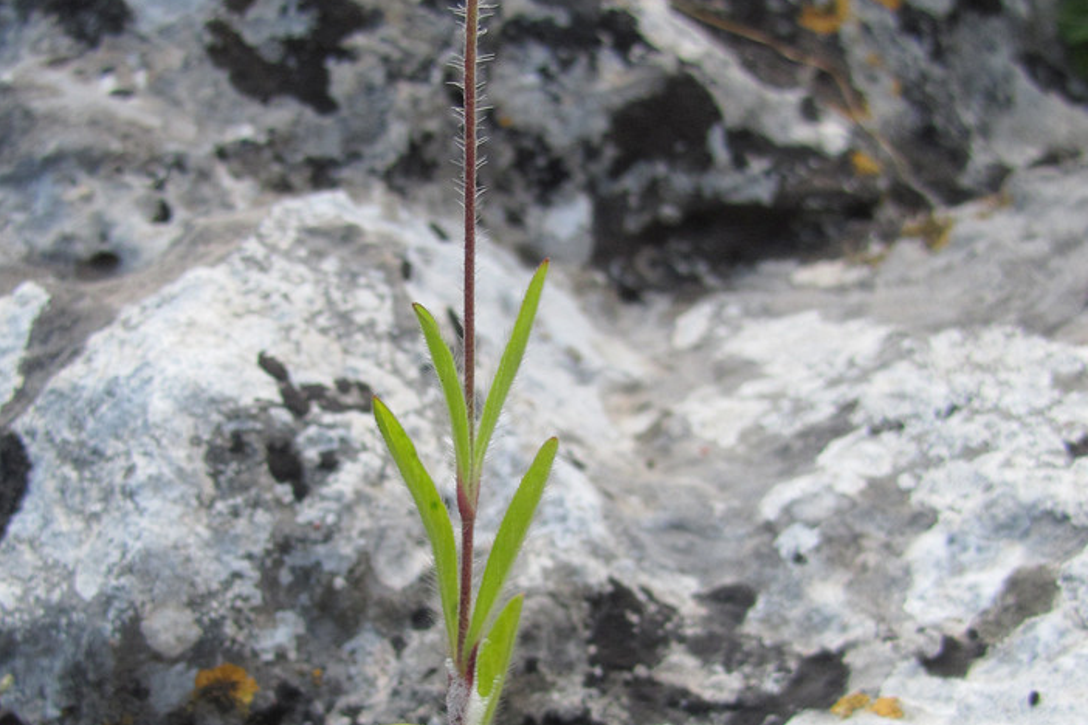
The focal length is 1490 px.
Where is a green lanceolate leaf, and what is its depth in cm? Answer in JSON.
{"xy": [426, 513], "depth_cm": 18.7}
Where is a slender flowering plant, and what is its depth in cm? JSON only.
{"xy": [484, 631], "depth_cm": 19.4}
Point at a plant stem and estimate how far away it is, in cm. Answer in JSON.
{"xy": [465, 573], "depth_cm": 18.6}
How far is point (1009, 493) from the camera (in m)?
0.239
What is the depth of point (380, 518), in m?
0.248
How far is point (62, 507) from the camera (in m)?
0.244
